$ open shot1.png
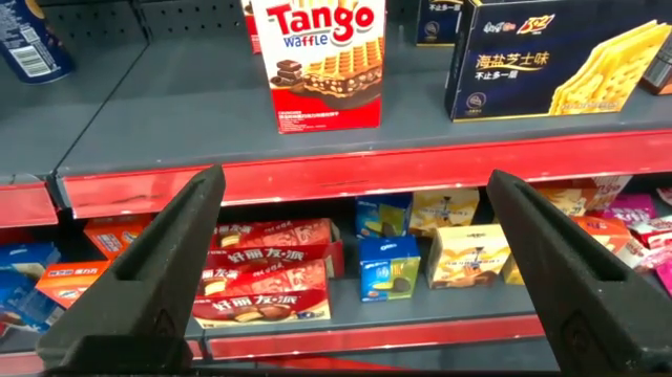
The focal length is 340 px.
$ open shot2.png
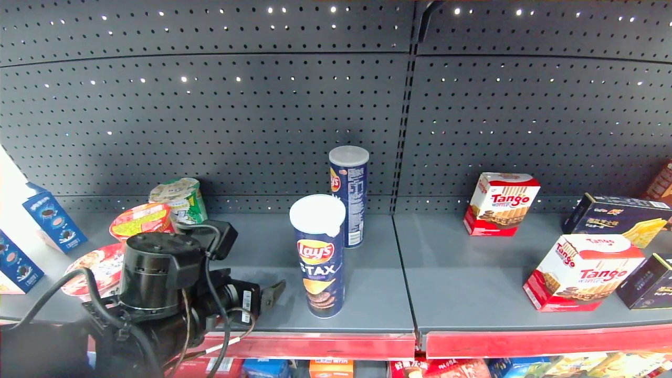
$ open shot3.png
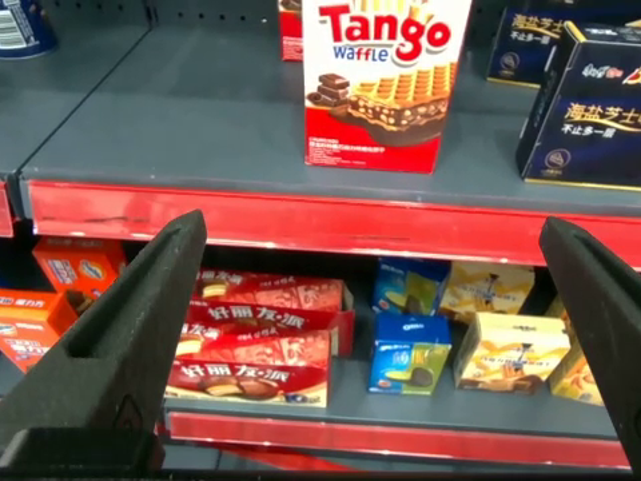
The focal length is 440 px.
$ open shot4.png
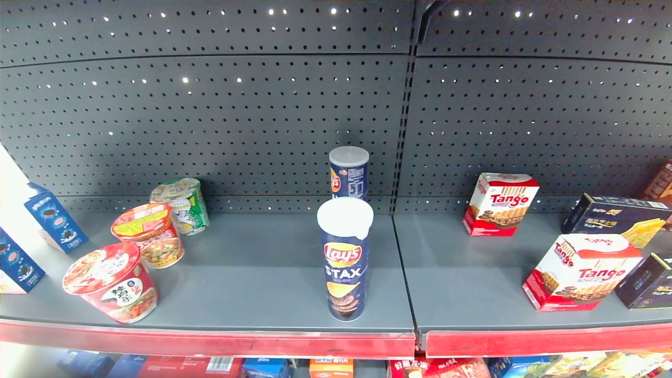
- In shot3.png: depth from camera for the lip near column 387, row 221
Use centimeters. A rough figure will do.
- 29 centimeters
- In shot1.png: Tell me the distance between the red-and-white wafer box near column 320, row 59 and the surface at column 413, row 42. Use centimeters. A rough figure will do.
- 22 centimeters
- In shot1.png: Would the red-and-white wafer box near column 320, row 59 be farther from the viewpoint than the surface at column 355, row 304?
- No
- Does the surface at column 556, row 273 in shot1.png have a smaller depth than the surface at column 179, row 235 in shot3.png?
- Yes
